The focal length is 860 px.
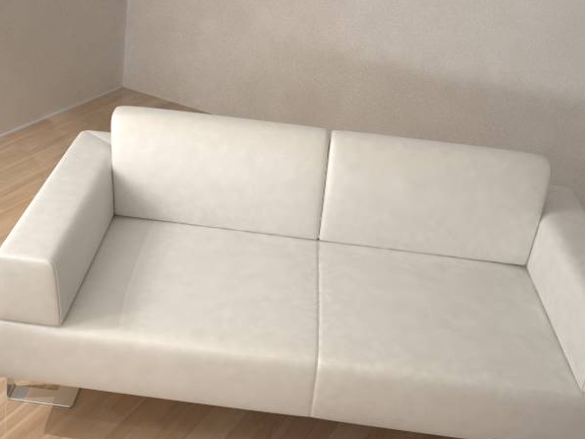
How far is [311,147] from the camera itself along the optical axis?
2.86 meters

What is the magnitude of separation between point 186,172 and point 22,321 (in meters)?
0.74

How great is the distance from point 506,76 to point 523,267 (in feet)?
4.50

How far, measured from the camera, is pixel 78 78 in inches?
185

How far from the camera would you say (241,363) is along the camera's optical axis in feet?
7.97

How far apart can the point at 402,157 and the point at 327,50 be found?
169 centimetres

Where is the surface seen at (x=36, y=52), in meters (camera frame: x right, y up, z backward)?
(-1.31, 0.84, -4.32)

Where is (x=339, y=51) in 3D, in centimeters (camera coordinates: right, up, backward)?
(25, 85, -439)

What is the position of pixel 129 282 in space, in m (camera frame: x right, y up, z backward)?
(-0.48, -0.18, -2.59)

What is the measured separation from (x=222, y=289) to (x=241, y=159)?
1.53 ft

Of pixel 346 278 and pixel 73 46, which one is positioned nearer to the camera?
pixel 346 278

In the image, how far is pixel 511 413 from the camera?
2470 mm

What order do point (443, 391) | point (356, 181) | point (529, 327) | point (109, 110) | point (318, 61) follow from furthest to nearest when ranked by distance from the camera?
point (109, 110), point (318, 61), point (356, 181), point (529, 327), point (443, 391)

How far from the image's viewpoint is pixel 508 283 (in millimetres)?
2859

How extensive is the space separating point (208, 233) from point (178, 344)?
1.83 ft

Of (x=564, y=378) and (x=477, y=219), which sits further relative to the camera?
(x=477, y=219)

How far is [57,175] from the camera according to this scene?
2.73m

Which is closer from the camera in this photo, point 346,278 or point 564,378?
point 564,378

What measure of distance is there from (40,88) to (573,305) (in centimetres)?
297

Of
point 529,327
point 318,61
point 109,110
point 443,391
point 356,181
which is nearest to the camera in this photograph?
point 443,391

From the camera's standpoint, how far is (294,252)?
2.86 m

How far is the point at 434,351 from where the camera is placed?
250 cm

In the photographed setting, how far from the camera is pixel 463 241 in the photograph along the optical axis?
2929 millimetres
